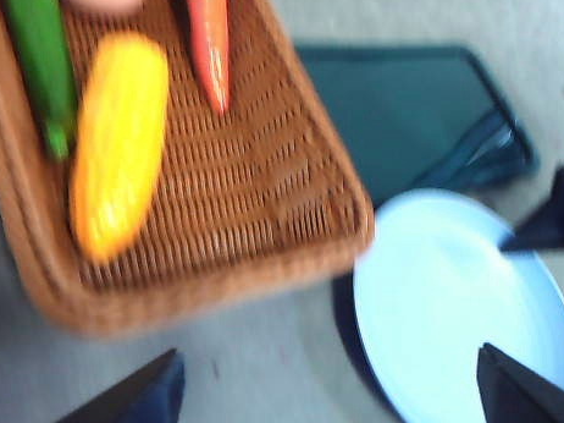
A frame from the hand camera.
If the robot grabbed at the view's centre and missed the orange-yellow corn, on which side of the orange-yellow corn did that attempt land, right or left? Right.
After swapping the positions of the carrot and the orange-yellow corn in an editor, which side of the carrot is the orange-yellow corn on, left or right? Right.
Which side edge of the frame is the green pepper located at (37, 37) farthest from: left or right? Right.
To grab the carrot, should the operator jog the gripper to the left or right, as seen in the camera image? Left.
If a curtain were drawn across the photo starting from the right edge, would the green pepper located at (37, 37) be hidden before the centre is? No.
